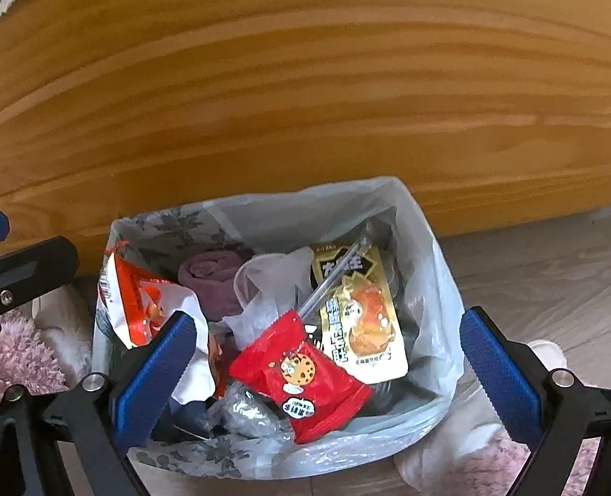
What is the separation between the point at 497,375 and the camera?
0.077m

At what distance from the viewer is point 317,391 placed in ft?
0.722

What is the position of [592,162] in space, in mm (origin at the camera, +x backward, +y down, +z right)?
(-235, -81, 296)

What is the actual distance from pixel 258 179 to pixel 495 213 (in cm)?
26.0

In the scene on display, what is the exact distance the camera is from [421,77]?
15.6 cm

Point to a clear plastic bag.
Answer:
[437, 291]

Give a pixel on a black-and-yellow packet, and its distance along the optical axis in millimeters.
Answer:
[364, 318], 244 millimeters

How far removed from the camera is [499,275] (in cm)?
39.6

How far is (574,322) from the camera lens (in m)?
0.351

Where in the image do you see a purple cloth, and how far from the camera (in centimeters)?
(213,280), 28.0 centimeters

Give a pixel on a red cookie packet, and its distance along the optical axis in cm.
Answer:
(300, 382), 22.3 cm

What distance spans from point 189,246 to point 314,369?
15.6cm

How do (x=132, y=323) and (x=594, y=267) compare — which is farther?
(x=594, y=267)

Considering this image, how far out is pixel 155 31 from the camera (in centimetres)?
11.7

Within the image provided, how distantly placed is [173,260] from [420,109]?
0.259m

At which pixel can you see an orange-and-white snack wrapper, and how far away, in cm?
(139,302), 19.9 cm

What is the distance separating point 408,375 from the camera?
22.4 centimetres

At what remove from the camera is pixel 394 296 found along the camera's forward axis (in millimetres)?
259

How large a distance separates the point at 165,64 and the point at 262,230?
16.0 centimetres

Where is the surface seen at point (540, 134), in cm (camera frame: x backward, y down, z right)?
(-20.0, -8.6, 18.5)

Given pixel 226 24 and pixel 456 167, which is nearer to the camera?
pixel 226 24

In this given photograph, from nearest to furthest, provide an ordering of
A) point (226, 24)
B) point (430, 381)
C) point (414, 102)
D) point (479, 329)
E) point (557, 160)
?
1. point (479, 329)
2. point (226, 24)
3. point (414, 102)
4. point (430, 381)
5. point (557, 160)
